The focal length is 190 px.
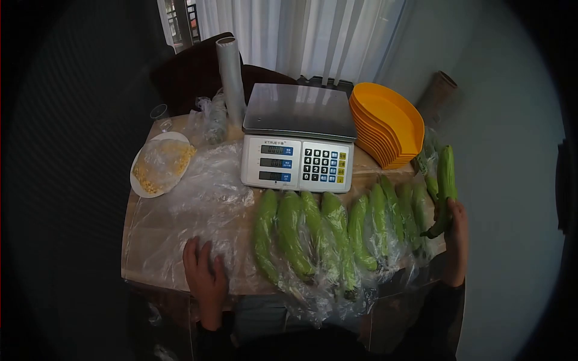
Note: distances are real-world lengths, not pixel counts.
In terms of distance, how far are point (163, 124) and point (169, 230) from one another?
40.6 cm

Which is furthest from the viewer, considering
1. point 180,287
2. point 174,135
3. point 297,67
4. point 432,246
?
point 297,67

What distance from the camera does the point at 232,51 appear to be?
336mm

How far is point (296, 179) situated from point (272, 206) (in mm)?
90

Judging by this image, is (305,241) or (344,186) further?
(344,186)

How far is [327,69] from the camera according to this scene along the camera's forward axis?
167.2 cm

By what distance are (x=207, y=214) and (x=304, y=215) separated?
24.6cm

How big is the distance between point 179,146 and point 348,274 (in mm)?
577

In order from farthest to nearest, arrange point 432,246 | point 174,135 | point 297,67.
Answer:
1. point 297,67
2. point 174,135
3. point 432,246

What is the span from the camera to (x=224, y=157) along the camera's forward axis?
48.9cm

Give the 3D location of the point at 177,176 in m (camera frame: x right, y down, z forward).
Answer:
(-0.300, -0.026, 0.439)

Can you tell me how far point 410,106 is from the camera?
1.619 feet

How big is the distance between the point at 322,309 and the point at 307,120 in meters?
1.865

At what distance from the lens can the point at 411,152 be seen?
448mm

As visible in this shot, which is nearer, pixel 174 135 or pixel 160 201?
pixel 160 201

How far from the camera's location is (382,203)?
439mm

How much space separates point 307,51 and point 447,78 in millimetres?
1485

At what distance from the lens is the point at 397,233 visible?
417 millimetres

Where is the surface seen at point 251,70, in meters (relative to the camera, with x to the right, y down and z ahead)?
(-0.333, -1.042, 1.404)

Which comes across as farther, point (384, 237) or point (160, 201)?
point (160, 201)

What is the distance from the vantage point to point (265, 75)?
1419 mm

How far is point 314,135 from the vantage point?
1.421 ft

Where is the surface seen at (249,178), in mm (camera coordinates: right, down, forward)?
(-96, -19, 452)
